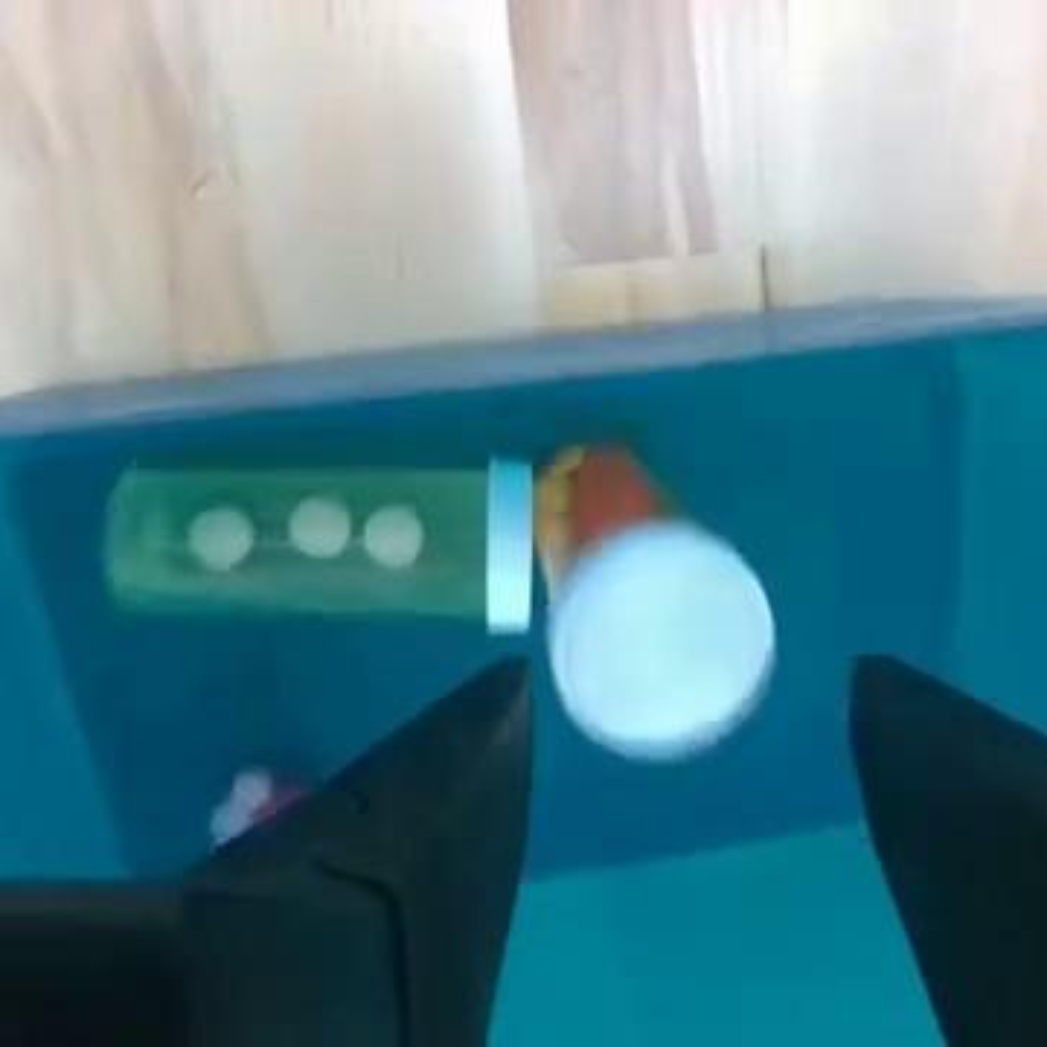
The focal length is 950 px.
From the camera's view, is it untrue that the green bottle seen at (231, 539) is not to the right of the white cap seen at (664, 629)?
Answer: no
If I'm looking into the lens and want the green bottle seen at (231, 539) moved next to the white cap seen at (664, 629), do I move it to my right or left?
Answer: left
